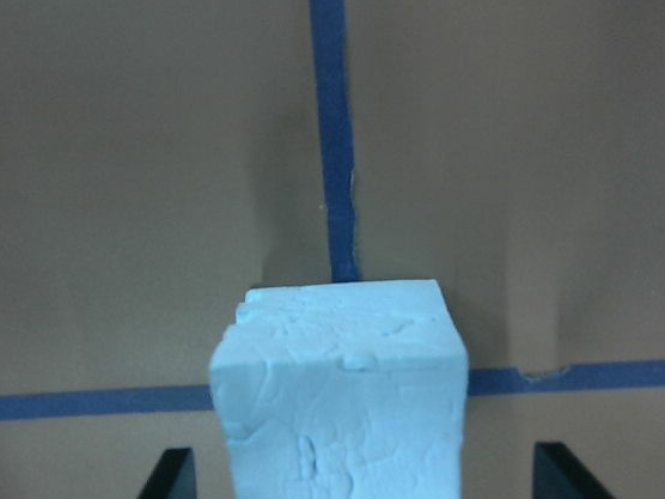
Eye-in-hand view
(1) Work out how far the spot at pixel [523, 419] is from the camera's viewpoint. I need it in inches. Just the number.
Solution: 7.4
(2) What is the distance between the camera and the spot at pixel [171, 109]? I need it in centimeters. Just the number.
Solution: 16.7
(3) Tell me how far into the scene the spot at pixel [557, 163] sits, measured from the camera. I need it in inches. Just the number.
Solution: 6.5
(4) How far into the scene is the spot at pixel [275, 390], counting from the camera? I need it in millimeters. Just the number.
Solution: 124
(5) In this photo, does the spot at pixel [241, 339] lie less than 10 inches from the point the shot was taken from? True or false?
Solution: true
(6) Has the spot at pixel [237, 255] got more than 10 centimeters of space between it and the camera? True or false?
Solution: true
